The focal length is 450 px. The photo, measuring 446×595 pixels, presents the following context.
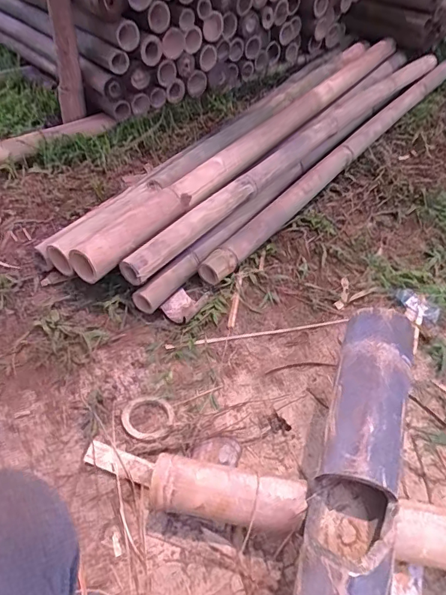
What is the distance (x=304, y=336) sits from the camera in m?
0.91

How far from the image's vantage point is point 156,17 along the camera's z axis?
1.30 m

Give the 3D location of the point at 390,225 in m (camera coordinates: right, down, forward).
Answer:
(0.441, -0.190, 1.175)

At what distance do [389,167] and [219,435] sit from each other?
103.4 centimetres

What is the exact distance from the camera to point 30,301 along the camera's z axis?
2.916ft

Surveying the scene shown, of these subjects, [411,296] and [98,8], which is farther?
[98,8]

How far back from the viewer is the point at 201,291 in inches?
37.47

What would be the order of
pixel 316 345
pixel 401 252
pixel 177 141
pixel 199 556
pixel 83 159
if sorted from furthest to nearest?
pixel 177 141 > pixel 83 159 > pixel 401 252 > pixel 316 345 > pixel 199 556

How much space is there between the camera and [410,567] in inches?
23.05

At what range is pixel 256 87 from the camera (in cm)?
175.2

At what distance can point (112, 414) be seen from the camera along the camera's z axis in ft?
2.42

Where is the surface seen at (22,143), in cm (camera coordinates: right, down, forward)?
(-55.6, -42.8, 123.7)

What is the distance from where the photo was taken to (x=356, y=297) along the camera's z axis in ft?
3.25

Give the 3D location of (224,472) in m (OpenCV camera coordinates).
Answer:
(0.002, 0.231, 0.588)

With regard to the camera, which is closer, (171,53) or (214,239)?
(214,239)

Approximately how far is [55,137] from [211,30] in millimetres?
637

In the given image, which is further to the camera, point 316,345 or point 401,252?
point 401,252

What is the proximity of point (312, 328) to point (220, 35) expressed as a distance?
1118mm

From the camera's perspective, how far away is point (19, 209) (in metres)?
1.10

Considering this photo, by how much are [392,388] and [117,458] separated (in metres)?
0.41

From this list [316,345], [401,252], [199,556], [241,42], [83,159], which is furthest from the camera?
[241,42]

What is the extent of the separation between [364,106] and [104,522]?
4.779ft

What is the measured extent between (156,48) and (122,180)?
45.5 cm
